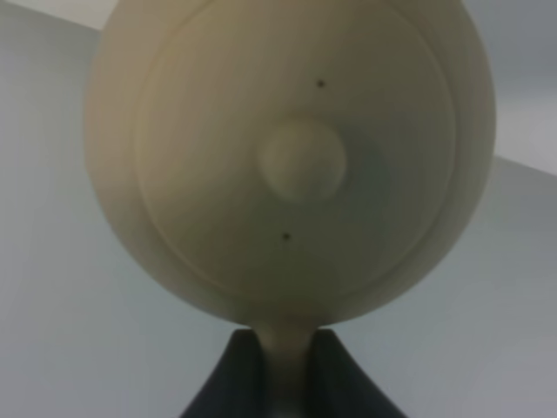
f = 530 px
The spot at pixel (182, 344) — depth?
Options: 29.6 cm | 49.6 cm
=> 29.6 cm
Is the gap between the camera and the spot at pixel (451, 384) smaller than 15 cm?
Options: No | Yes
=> No
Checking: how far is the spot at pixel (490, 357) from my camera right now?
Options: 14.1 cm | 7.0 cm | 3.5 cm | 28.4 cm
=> 28.4 cm
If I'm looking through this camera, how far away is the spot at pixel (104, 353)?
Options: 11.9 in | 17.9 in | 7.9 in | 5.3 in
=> 11.9 in
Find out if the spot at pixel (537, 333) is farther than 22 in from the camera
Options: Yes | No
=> No
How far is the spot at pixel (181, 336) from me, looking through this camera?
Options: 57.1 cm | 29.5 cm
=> 29.5 cm
